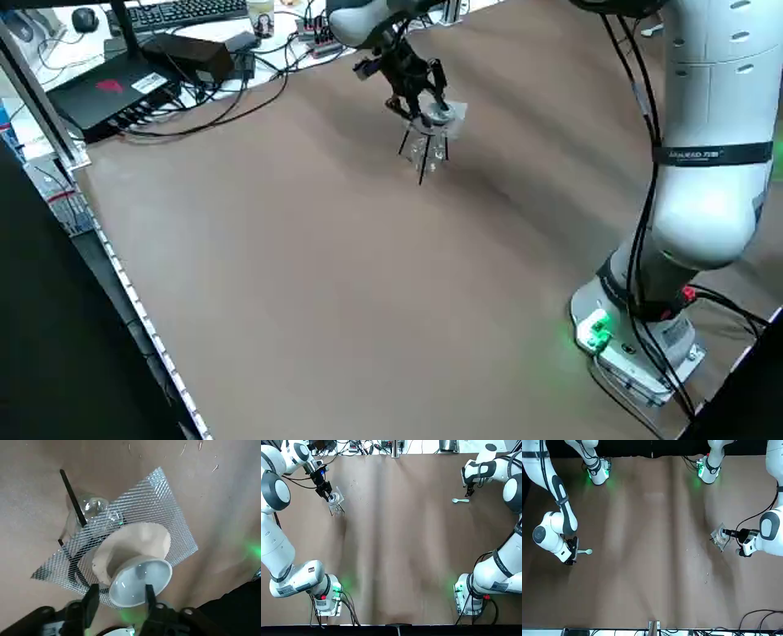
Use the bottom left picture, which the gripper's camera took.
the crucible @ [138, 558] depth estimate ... 14.2 cm
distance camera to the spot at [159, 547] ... 16.1 cm
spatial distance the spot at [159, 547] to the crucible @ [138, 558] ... 3.0 cm
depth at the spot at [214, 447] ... 27.7 cm
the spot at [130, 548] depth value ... 14.5 cm
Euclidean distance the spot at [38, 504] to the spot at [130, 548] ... 15.1 cm
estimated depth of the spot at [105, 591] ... 17.7 cm
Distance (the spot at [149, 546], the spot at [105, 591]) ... 7.4 cm
